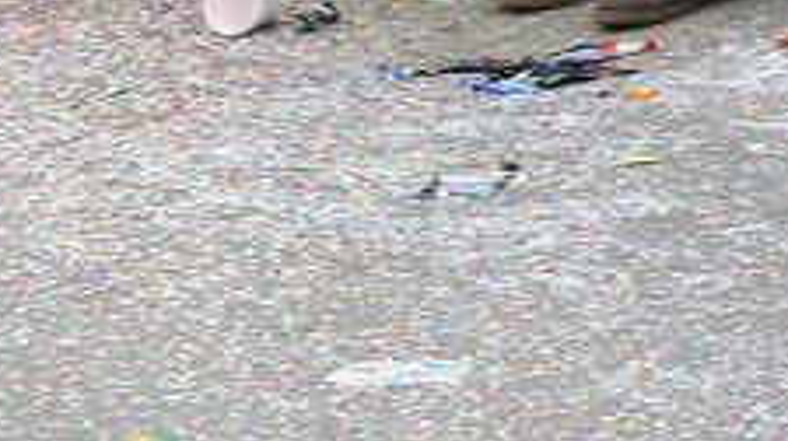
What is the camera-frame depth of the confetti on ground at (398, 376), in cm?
996.6
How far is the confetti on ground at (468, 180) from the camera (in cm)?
1125.7
